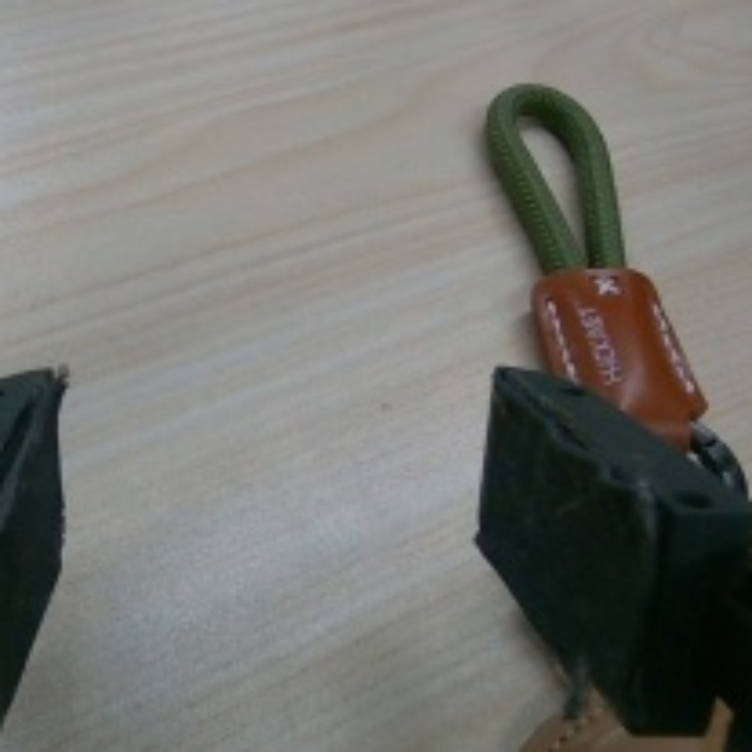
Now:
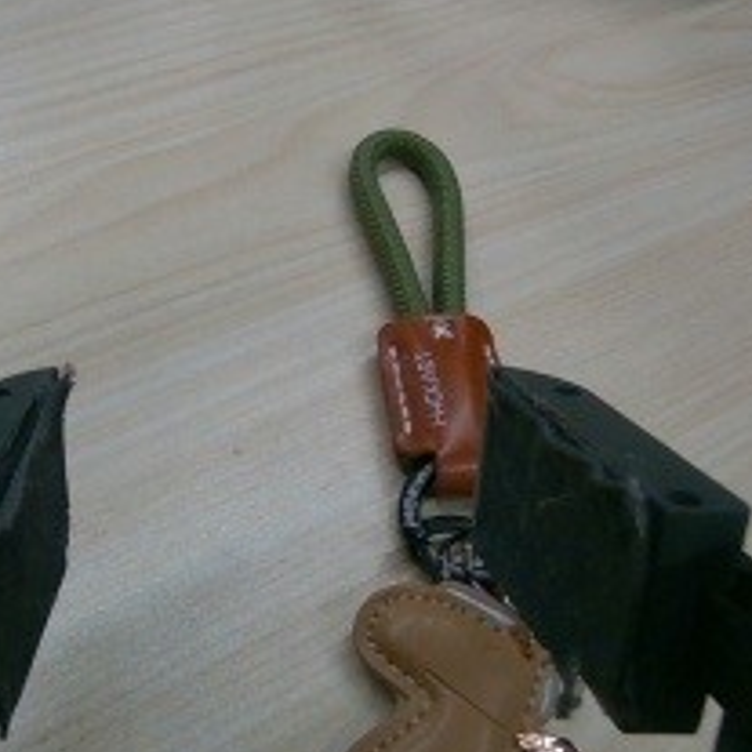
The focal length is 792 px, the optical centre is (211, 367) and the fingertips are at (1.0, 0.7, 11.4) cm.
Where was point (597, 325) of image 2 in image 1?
out of view
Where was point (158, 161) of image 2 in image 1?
[281, 111]
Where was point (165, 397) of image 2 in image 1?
[305, 347]
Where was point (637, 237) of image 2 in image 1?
out of view
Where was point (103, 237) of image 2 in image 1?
[227, 184]
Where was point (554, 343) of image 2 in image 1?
[716, 310]
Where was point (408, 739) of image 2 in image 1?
[601, 721]
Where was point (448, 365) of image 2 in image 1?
[618, 321]
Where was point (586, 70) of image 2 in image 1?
[724, 37]
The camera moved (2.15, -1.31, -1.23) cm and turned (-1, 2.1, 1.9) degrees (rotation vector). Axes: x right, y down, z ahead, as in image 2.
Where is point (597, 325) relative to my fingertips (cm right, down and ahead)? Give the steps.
Same point in image 1: out of view, so can't triangulate
Depth ~ 18.7 cm
Right of the camera = (x - centre x) * depth / focal length = (597 - 211) * 18.7 / 792 = 9.1 cm
Down from the camera = (y - centre y) * depth / focal length = (325 - 367) * 18.7 / 792 = -1.0 cm
From the fingertips = (right, down, depth) - fingertips = (9.1, -1.0, 18.7) - (1.0, 0.7, 11.4) = (8.1, -1.7, 7.3) cm
Between the fingers? no
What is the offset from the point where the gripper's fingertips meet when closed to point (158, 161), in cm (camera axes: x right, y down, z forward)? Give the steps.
Same point in image 1: (281, 111)
Lens distortion: small
Without the rotation = (281, 111) rotated by (1, -2.1, -1.9) degrees = (243, 95)
Shift in x = 243 - 158 = 85 px
Pixels from centre = 243 - 211 = 32 px
Depth = (focal length * move right - pixels from centre * move ahead) / shift = (792 * 2.15 - 32 * (-1.23)) / 85 = (1702.8 - (-39.36)) / 85 = 1742.16 / 85 = 20.5 cm
Right of the camera = (x - centre x) * depth / focal length = (158 - 211) * 20.5 / 792 = -1.4 cm
Down from the camera = (y - centre y) * depth / focal length = (161 - 367) * 20.5 / 792 = -5.3 cm
From the fingertips = (right, down, depth) - fingertips = (-1.4, -5.3, 20.5) - (1.0, 0.7, 11.4) = (-2.4, -6.0, 9.1) cm
Between the fingers? no
